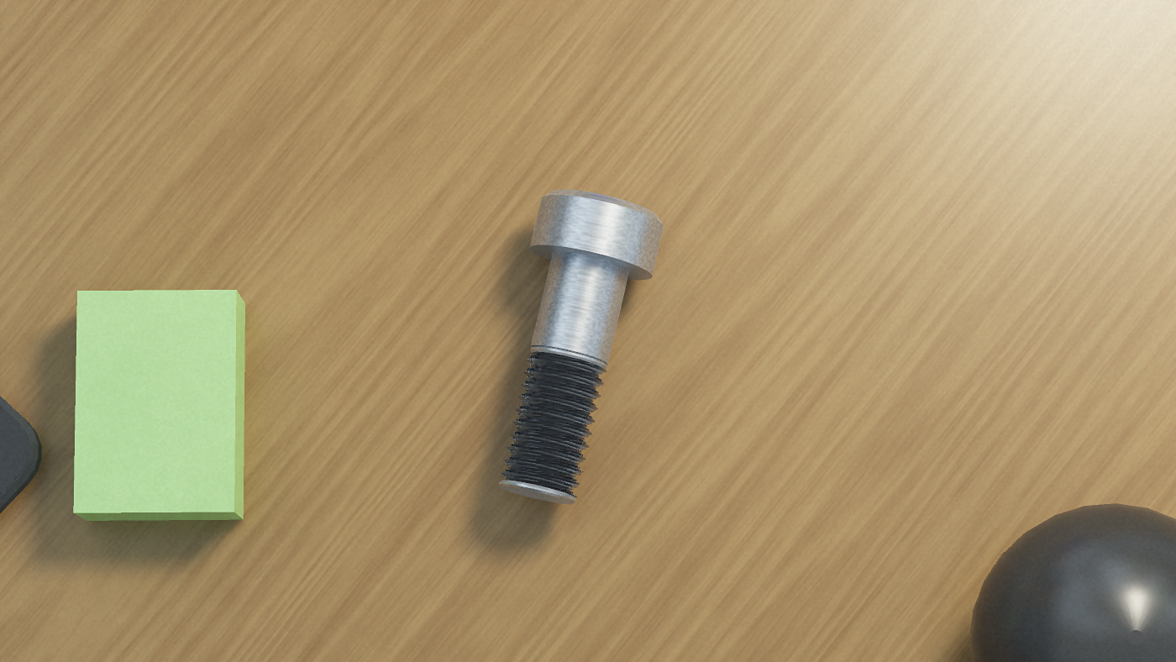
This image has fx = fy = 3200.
Input: How far does the block at (160,405) sit from point (333,107)? I need it in metres. No need to be exact.
Output: ~0.09 metres
Input: I'm wondering how far the bolt at (574,331) is from point (292,322). I need it in metres. No need to be exact.
Output: 0.08 metres or so.
Input: Give me the depth of the block at (160,405). I need it in metres. No need to be exact.
Output: Somewhere near 0.78 metres.
Input: Point (292,322) — depth? I need it in metres. No need to be exact.
Output: It's 0.80 metres away.
Input: What is the Euclidean distance between point (1114,139) and point (706,483)? I need it in metres. No need to be exact.
Output: Just about 0.14 metres.
